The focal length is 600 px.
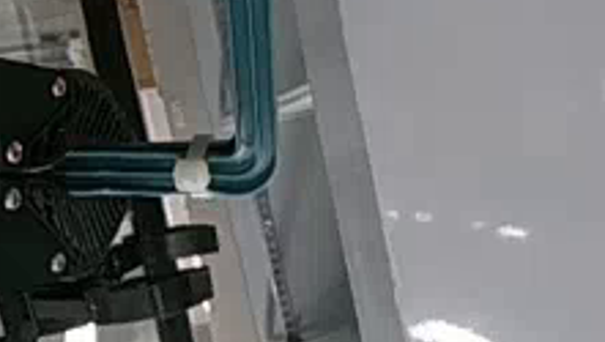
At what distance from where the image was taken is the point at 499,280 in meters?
0.247

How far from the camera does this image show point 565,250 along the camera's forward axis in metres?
0.258

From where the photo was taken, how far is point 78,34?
722 millimetres

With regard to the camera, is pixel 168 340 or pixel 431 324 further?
pixel 168 340

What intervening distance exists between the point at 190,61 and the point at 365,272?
0.543 metres

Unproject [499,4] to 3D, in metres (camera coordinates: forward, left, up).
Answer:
(0.248, -0.083, 0.070)

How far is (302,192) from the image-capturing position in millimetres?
754

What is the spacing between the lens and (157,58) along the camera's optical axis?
0.725 metres

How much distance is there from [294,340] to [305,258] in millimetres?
101

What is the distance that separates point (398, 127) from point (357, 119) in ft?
0.056

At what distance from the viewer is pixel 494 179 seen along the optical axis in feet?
0.809

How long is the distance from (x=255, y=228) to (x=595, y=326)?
0.507 meters

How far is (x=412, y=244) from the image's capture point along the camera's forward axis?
0.234m

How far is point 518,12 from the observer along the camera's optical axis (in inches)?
9.88

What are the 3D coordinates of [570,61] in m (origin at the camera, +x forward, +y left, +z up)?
(0.260, -0.119, 0.049)

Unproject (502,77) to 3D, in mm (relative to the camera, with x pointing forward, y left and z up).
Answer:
(248, -84, 39)

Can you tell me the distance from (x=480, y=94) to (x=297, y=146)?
50.5cm

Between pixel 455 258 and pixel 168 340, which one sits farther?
pixel 168 340

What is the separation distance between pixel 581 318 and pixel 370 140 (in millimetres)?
130

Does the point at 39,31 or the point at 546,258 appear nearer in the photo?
the point at 546,258

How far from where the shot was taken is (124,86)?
0.691 m
